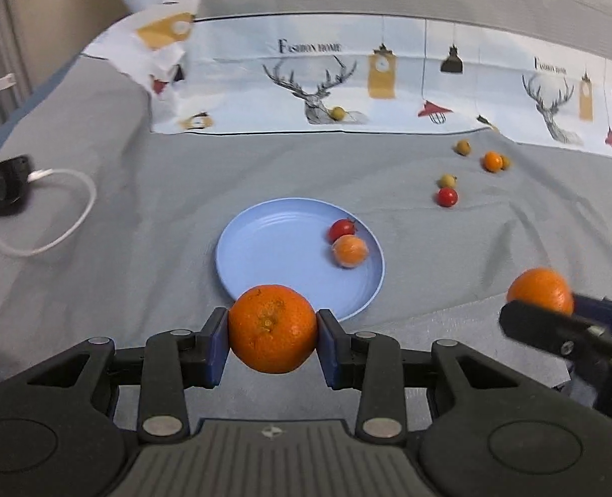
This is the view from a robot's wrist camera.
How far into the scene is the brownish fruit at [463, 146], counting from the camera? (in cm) Approximately 62.8 centimetres
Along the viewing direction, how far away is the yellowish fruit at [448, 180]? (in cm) Approximately 56.1 centimetres
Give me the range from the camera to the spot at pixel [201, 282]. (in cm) Approximately 41.8 centimetres
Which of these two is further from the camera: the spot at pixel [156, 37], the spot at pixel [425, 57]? The spot at pixel [425, 57]
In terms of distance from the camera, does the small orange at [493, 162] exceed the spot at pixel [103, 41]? Yes
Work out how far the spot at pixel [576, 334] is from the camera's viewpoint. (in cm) Approximately 11.8 centimetres
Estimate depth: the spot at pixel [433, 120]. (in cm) Approximately 69.6 centimetres
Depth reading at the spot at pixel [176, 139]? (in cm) Approximately 59.4 centimetres
